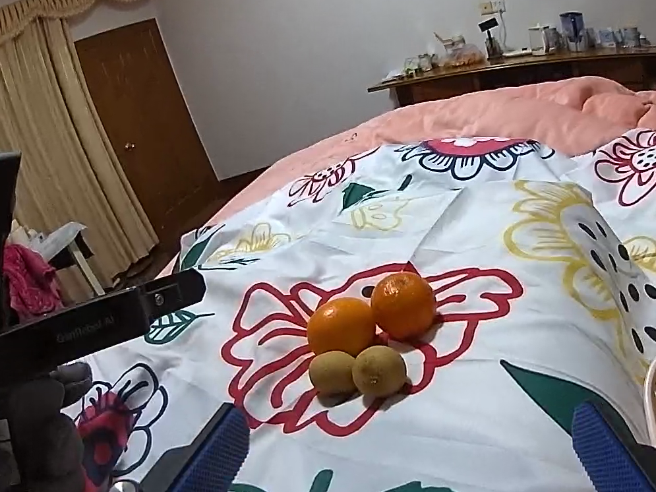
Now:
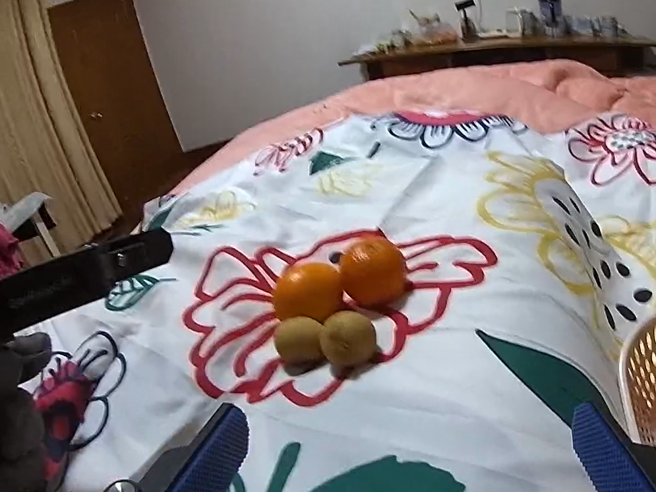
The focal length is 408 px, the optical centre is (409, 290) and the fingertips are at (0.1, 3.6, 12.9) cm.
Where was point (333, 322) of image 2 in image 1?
[365, 356]
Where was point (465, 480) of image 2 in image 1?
out of view
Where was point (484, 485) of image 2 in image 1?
out of view
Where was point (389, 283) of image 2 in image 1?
[418, 317]
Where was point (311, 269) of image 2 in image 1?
[344, 304]
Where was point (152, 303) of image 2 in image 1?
[191, 338]
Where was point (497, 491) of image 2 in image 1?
out of view
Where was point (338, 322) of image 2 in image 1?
[370, 355]
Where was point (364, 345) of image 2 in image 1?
[394, 377]
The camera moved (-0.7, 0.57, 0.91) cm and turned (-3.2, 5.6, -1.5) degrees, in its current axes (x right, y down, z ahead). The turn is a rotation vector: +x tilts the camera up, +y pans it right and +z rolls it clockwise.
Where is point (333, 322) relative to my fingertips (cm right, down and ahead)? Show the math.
Match in image 1: (365, 356)
Lens distortion: too large to triangulate
Depth by eye ≈ 21.0 cm
Right of the camera = (x - centre x) * depth / focal length = (333 - 409) * 21.0 / 408 = -3.9 cm
Down from the camera = (y - centre y) * depth / focal length = (322 - 290) * 21.0 / 408 = 1.6 cm
From the fingertips = (right, down, depth) - fingertips = (-3.9, 1.6, 21.0) - (0.1, 3.6, 12.9) = (-4.0, -2.0, 8.1) cm
Would closing now pinch that exact spot? no
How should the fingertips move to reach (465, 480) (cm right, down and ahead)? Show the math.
Match in image 1: out of view, so can't triangulate
Depth by eye ≈ 13.1 cm
Right of the camera ≈ 1.9 cm
Down from the camera ≈ 6.7 cm
From the fingertips = (right, down, depth) - fingertips = (1.9, 6.7, 13.1) - (0.1, 3.6, 12.9) = (1.8, 3.1, 0.2) cm
Would closing now pinch that exact spot? no
